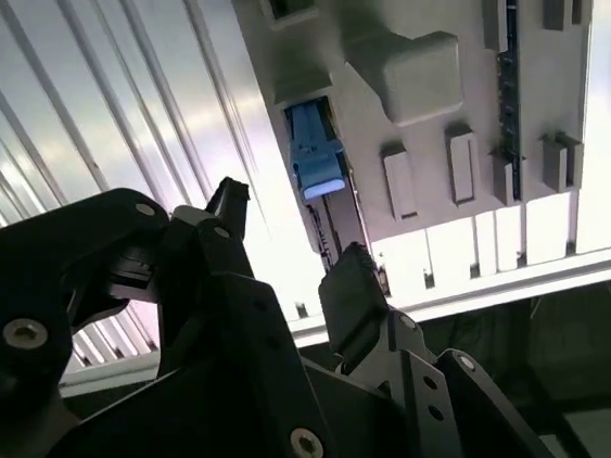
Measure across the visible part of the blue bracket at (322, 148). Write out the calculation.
Real size ≈ 2.3 cm
Edge pixels: (291, 152), (342, 146)
Size in the image = √((342 − 291)² + (152 − 146)²) = 51 px
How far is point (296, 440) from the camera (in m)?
0.063
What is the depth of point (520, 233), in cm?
36.2
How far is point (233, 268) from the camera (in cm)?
10.0
